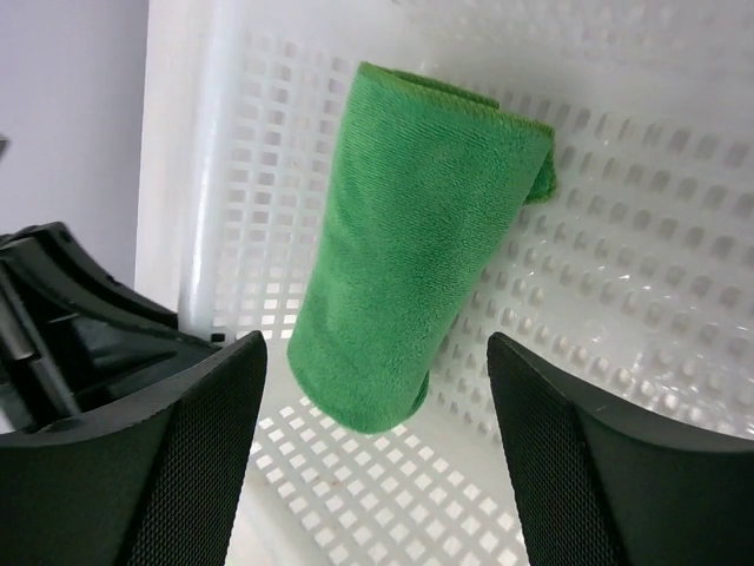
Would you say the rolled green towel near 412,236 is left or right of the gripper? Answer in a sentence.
With respect to the fingers, the rolled green towel near 412,236 is located on the right.
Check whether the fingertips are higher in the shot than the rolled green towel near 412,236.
No.
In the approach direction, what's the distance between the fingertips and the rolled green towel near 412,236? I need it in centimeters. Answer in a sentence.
The along-axis distance from the fingertips to the rolled green towel near 412,236 works out to 6.2 centimeters.
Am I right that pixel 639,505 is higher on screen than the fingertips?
No.
